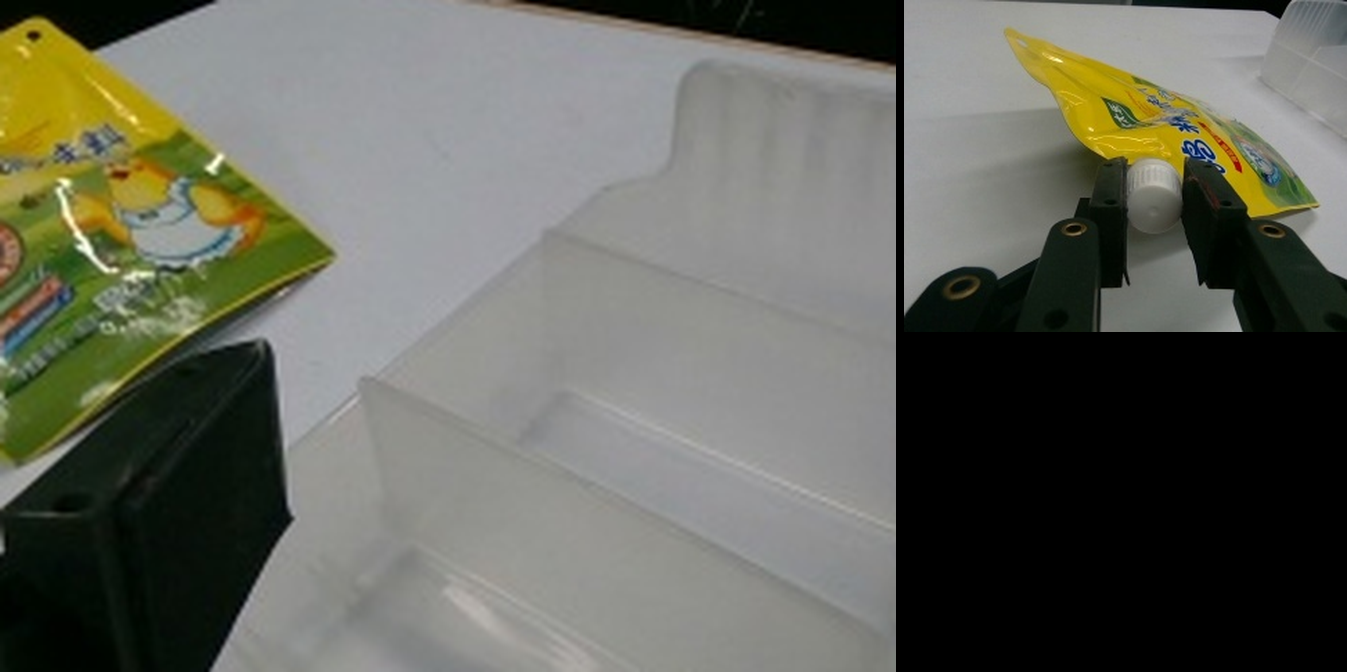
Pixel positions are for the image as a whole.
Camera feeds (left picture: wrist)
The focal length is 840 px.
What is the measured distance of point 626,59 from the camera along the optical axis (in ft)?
1.566

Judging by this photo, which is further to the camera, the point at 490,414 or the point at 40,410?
the point at 40,410

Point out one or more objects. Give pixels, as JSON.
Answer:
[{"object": "clear plastic divided tray", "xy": [793, 475]}]

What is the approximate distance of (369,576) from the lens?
0.753 feet

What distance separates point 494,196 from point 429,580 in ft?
0.665

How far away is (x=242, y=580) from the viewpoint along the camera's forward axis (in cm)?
9.1

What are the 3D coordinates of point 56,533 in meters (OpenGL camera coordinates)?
(-0.030, -0.015, -0.067)

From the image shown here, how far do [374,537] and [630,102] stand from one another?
0.292m

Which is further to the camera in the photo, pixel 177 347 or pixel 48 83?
pixel 48 83

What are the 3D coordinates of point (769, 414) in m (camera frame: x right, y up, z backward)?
(0.088, -0.021, -0.223)

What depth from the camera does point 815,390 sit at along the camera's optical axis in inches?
8.19

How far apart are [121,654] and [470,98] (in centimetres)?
42.7

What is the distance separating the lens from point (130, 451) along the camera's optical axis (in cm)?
7.6

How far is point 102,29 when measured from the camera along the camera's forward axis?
1041 mm

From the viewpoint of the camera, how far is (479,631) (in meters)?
0.213

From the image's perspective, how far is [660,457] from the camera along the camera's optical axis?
0.812ft

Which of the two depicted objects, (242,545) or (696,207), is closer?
(242,545)

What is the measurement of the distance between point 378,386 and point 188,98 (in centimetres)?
38.6
